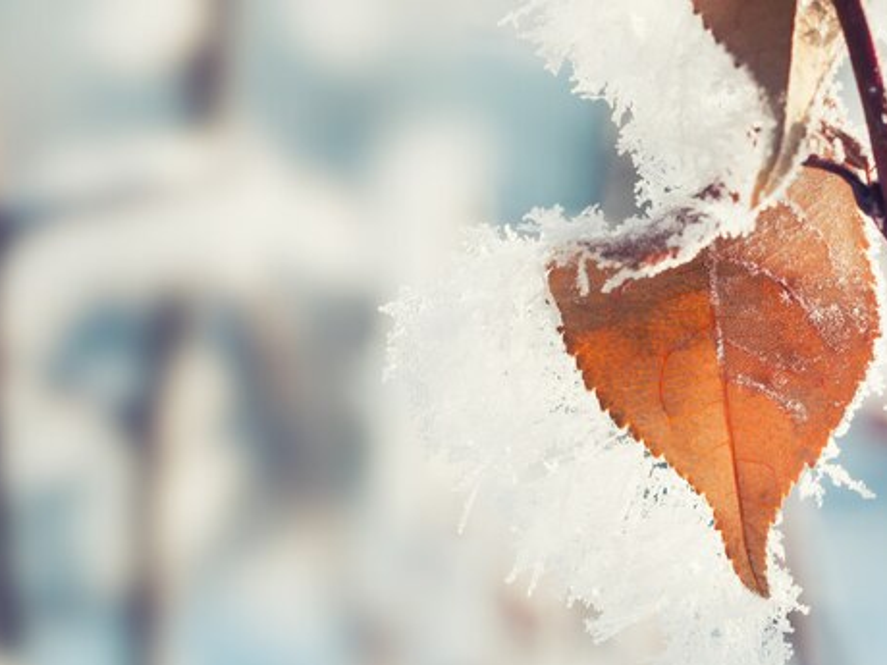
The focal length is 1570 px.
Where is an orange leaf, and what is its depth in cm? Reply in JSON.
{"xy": [733, 353], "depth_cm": 17.1}
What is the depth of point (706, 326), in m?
0.171
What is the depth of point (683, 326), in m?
0.170
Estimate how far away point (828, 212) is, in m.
0.169
